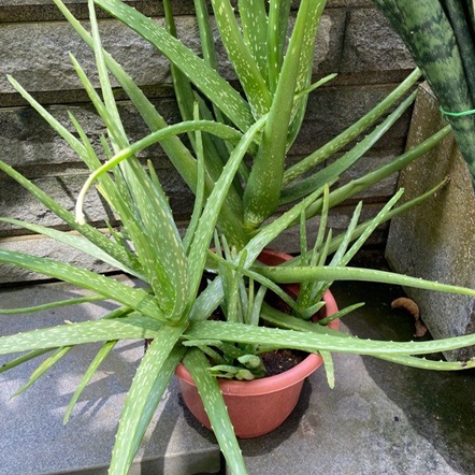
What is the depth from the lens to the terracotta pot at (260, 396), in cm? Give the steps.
Edge pixels: (291, 258), (184, 403)
Physical span across the line of sight ≈ 28.6 cm
Span in pixels = √((291 − 184)² + (403 − 258)²) = 180 px
Focal length ≈ 590 px
Distance from the camera = focal length × physical span ÷ span in pixels = 590 × 28.6 ÷ 180 = 93.7 cm
